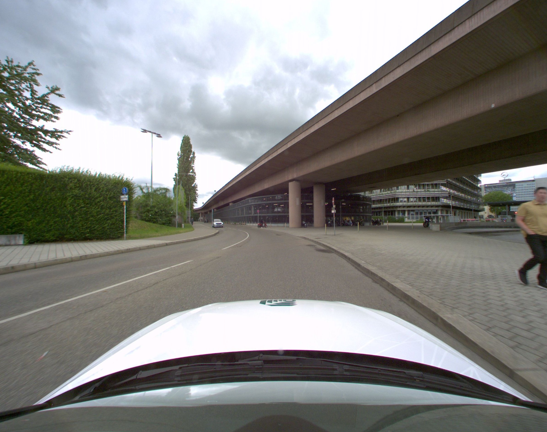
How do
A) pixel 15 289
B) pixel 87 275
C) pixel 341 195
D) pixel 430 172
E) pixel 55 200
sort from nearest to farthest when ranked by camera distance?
pixel 15 289, pixel 87 275, pixel 55 200, pixel 430 172, pixel 341 195

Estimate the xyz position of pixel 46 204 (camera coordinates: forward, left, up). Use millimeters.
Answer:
(11385, 11600, 587)

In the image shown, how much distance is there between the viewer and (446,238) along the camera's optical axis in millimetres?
12292

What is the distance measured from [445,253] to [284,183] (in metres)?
32.3

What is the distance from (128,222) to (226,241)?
6314 mm

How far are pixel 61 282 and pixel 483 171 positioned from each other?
41.8 meters

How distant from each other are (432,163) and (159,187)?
128 ft

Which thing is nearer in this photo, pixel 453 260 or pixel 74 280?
pixel 74 280

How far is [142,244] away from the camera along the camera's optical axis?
12048 millimetres

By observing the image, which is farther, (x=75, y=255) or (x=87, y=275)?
(x=75, y=255)

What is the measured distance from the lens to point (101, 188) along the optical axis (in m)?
13.0

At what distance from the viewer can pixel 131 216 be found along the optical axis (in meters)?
14.4

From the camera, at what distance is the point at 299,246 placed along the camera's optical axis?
11.8 metres

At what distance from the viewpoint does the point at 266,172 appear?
41.9 m

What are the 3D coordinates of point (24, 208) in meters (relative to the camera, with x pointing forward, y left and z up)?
(10.83, 12.09, 0.38)

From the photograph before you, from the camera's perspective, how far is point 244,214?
56.4 m

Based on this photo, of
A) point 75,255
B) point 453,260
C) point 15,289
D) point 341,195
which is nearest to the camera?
point 15,289

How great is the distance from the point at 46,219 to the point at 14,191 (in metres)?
1.73

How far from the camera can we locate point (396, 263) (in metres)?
6.36

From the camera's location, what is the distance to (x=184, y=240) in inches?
587

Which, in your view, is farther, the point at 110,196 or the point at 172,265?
the point at 110,196

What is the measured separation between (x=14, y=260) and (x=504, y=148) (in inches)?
1490

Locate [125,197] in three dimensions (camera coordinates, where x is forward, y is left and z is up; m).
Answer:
(13.65, 9.06, 1.12)
